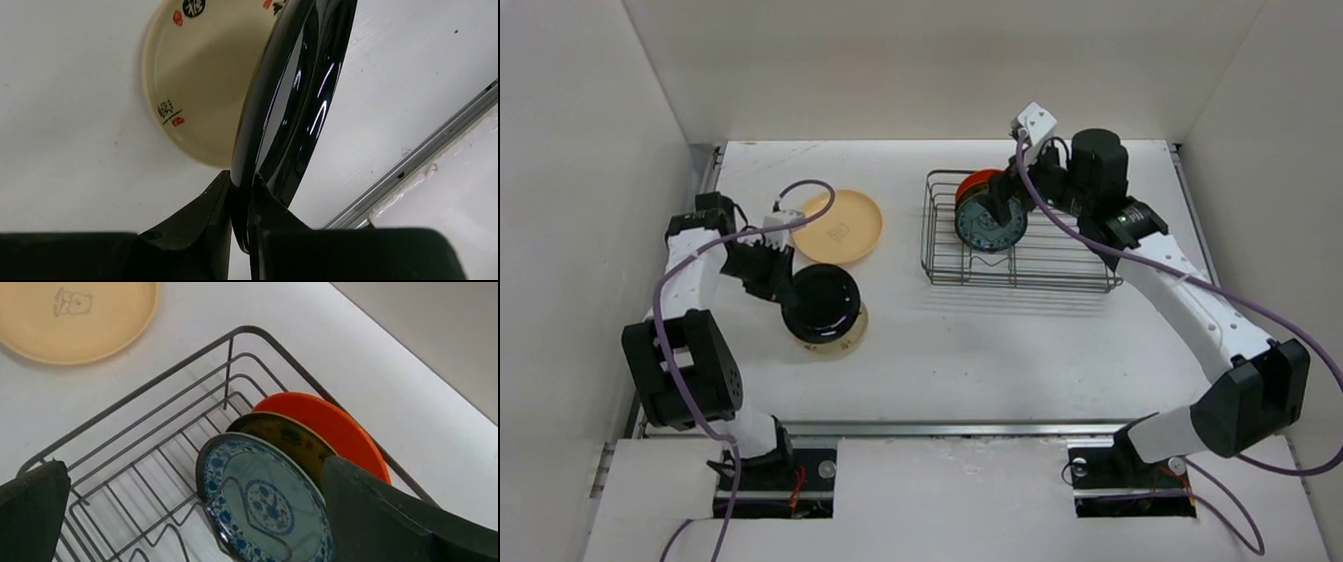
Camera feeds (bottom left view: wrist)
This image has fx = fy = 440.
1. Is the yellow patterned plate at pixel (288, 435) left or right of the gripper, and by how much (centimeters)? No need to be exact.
right 7 cm
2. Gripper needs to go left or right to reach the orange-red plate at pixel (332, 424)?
right
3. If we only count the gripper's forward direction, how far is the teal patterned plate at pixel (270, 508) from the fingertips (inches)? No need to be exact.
roughly 4 in
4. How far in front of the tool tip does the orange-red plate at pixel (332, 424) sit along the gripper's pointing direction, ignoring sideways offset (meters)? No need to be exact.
roughly 0.13 m
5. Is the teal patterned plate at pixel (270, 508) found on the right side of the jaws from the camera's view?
yes
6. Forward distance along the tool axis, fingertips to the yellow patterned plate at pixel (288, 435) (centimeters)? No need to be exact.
roughly 13 cm
